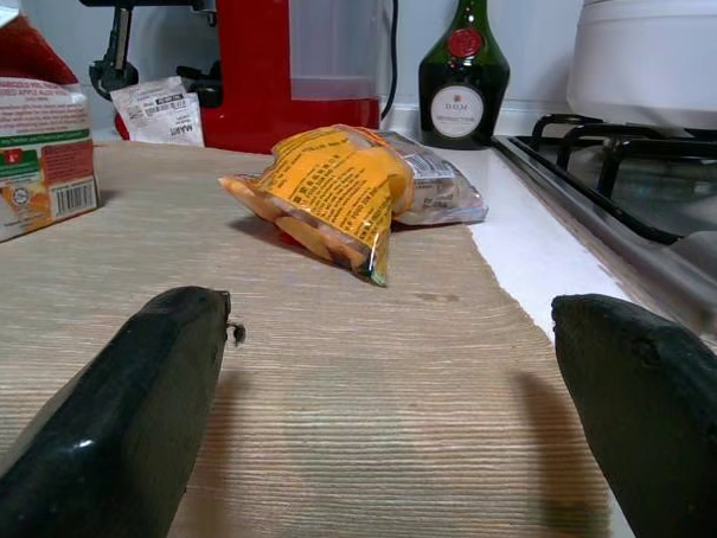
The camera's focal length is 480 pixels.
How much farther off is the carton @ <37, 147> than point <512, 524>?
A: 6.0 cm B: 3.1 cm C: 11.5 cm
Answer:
C
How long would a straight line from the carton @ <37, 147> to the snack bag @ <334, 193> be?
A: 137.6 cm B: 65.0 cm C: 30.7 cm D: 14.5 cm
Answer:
D
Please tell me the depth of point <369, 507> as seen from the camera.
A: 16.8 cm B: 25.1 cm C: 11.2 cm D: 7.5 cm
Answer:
C
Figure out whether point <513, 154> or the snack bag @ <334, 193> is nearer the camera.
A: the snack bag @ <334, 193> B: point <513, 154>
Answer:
A
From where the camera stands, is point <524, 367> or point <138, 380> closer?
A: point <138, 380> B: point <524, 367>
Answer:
A
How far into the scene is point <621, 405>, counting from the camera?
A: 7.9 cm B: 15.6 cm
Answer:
A
